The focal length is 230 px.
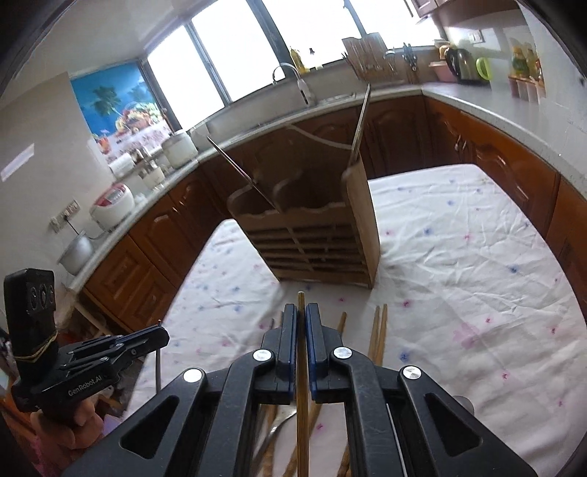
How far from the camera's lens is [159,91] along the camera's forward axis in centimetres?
154.2

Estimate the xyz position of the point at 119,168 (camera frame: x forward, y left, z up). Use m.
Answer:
(1.225, 1.356, 0.633)

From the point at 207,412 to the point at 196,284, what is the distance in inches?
15.28

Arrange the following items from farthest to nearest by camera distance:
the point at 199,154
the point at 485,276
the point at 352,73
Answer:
the point at 199,154 → the point at 352,73 → the point at 485,276

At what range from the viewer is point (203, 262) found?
18.00 inches

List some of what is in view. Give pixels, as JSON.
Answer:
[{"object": "wooden chopstick", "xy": [302, 404]}]

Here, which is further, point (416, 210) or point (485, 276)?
point (416, 210)

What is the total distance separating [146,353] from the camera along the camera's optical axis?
0.476 ft

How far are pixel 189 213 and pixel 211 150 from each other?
600mm

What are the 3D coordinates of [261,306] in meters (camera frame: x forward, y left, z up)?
(0.299, 0.049, -0.074)

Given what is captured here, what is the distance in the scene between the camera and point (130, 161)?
1316 millimetres

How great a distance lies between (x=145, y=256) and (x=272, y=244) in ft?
3.374

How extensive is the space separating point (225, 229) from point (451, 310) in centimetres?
49.2

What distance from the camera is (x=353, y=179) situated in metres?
0.190

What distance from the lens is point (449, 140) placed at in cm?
65.6

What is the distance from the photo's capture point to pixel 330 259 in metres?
0.248

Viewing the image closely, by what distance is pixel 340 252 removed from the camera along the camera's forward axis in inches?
9.18
